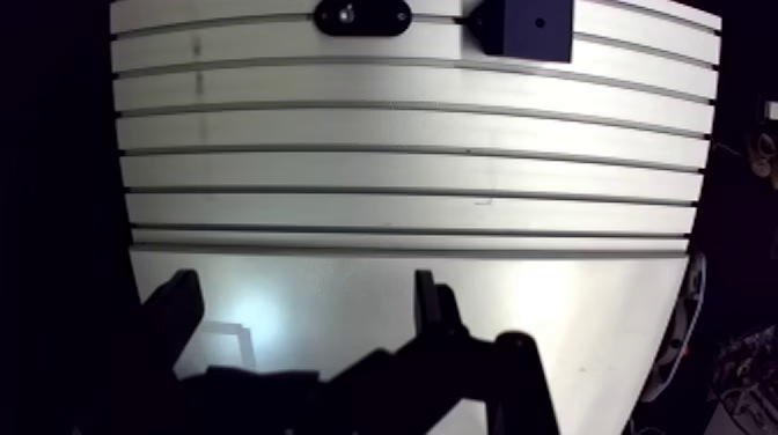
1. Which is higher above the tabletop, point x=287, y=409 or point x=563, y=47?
Point x=287, y=409
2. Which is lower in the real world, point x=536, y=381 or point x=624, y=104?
Point x=624, y=104
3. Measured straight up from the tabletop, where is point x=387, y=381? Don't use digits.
Forty-two centimetres
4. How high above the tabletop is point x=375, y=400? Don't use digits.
Forty-three centimetres
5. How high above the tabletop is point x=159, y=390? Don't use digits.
Forty-three centimetres
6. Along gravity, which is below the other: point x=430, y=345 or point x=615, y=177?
Point x=615, y=177
